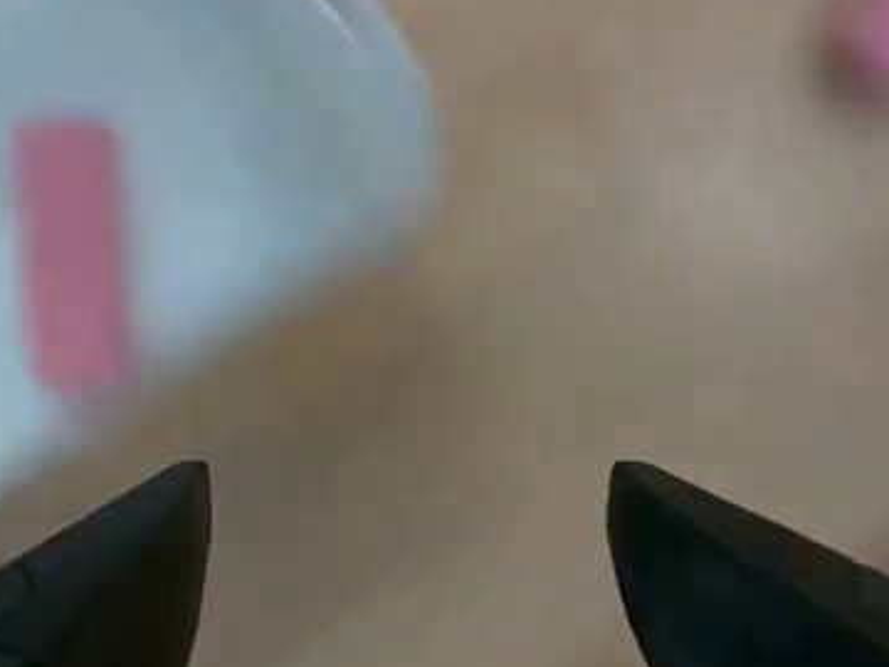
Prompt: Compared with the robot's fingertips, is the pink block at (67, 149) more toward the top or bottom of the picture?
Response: top

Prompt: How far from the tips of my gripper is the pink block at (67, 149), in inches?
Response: 7.0

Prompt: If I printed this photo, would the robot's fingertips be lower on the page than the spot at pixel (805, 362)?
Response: yes

